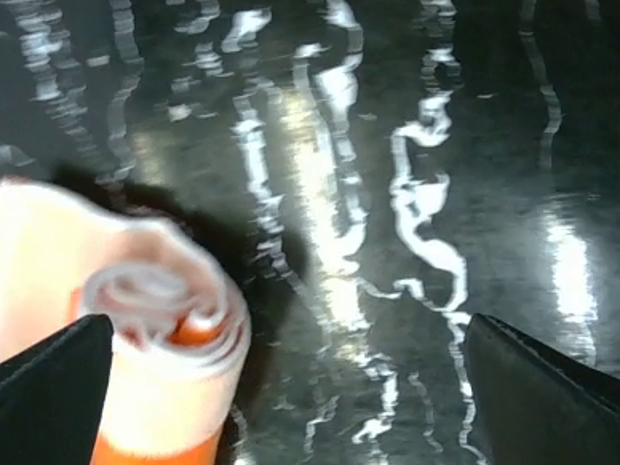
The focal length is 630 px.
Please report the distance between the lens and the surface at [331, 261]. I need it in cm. 30.2 cm
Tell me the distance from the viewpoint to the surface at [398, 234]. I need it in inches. 11.3 in
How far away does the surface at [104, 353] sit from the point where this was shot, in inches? 5.6 in
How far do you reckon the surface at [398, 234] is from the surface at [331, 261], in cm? 3.6 cm
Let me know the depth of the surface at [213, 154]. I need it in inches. 11.9 in
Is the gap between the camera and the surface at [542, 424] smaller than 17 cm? Yes
